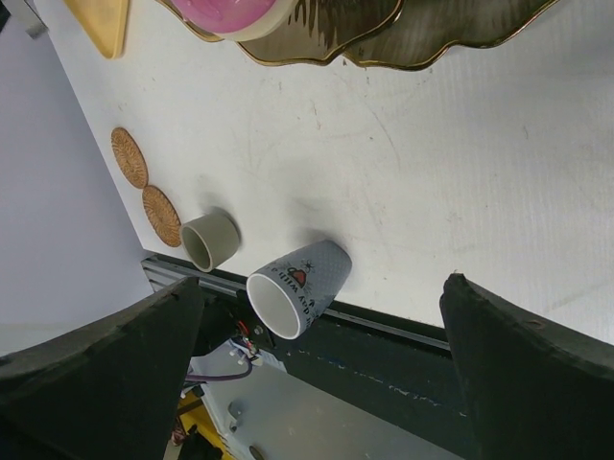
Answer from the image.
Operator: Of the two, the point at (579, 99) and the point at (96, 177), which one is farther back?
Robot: point at (96, 177)
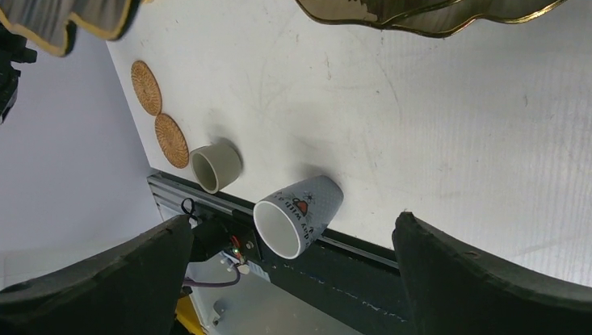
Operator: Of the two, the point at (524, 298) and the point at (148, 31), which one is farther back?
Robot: point at (148, 31)
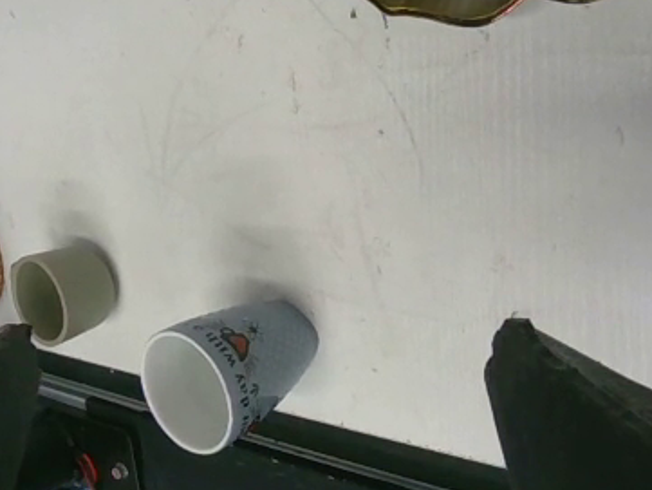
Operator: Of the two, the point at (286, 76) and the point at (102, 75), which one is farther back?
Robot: point at (102, 75)
